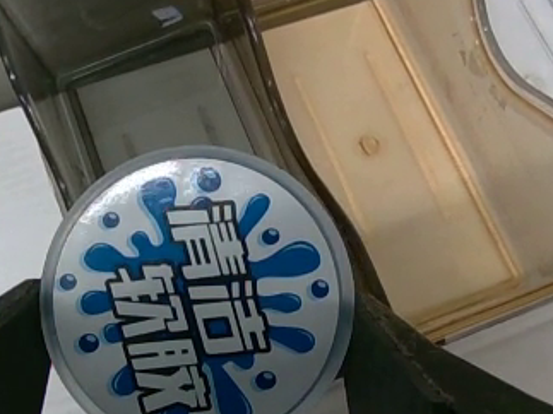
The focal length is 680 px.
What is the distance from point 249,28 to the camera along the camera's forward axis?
0.726ft

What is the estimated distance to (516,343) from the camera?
0.252 meters

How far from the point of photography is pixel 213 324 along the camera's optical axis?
0.133m

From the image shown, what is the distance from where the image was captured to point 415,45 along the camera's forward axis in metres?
0.290

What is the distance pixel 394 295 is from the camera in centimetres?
25.6

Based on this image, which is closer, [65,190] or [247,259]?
[247,259]

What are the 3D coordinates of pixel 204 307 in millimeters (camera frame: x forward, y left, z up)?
(133, 14, -20)

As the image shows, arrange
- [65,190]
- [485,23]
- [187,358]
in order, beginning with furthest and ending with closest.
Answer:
[485,23] > [65,190] > [187,358]

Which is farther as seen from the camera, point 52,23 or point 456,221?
point 456,221

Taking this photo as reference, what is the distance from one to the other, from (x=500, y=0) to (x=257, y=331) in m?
0.229

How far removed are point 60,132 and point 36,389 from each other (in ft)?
0.441

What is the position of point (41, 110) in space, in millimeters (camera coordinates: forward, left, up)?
(221, 79, 32)

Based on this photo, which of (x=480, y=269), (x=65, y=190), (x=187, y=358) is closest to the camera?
(x=187, y=358)

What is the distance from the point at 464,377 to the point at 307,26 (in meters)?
0.221

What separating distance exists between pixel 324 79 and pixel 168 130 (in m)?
0.068

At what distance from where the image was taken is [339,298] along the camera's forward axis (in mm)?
134

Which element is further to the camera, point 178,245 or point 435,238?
point 435,238

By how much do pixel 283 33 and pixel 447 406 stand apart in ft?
0.752

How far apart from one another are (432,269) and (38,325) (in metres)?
0.168

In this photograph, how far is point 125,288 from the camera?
131mm

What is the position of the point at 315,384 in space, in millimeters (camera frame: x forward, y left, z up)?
(134, -8, -35)

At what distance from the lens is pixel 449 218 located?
0.877 feet

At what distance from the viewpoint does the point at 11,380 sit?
0.114m
